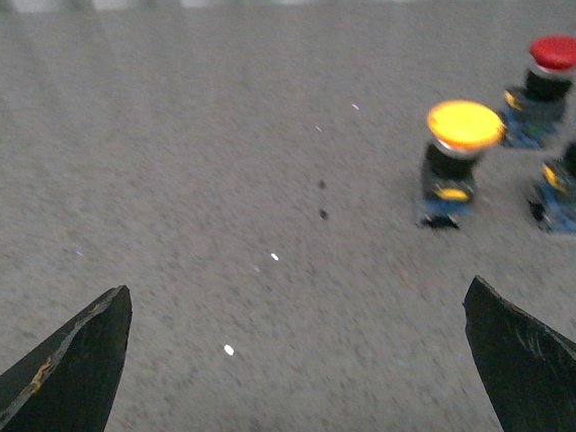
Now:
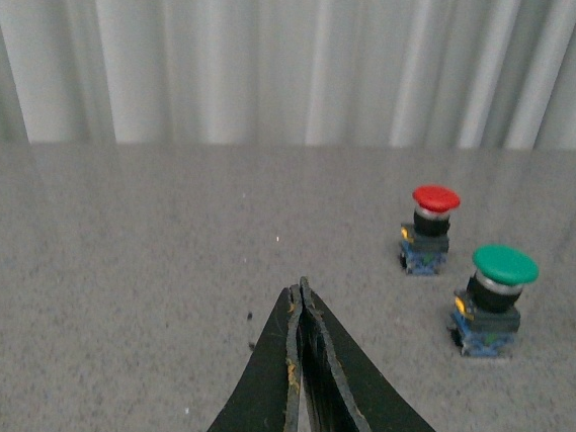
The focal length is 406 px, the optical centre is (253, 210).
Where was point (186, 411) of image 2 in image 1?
[257, 269]
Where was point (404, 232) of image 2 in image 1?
[509, 97]
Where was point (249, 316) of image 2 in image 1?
[321, 184]
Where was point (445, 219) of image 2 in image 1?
[566, 78]
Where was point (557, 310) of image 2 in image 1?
out of view
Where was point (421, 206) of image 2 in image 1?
[538, 64]
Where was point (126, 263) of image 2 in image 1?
[196, 130]
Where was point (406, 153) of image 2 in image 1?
[522, 6]
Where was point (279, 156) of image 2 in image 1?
[362, 15]
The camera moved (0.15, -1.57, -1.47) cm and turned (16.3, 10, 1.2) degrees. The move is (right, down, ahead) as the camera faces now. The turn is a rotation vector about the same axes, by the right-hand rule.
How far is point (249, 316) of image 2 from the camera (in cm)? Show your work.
Same point in image 1: (321, 184)
Lens distortion: small
With the camera's turn undone = (321, 184) rotated by (-16.3, -10, -1.2) degrees = (250, 300)
Shift in y = 300 − 316 = -16 px
Pixels from centre = 300 − 210 = 90 px
Depth = (focal length × move down − pixels from centre × move ahead) / shift = (406 × (-1.57) − 90 × (-1.47)) / (-16) = (-637.42 − (-132.3)) / (-16) = -505.12 / (-16) = 31.6 cm
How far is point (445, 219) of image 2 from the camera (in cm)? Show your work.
Same point in image 1: (566, 78)
Lens distortion: small
With the camera's turn undone = (566, 78) rotated by (-16.3, -10, -1.2) degrees = (453, 200)
Shift in y = 200 − 219 = -19 px
Pixels from centre = 200 − 210 = -10 px
Depth = (focal length × move down − pixels from centre × move ahead) / shift = (406 × (-1.57) − (-10) × (-1.47)) / (-19) = (-637.42 − 14.7) / (-19) = -652.12 / (-19) = 34.3 cm
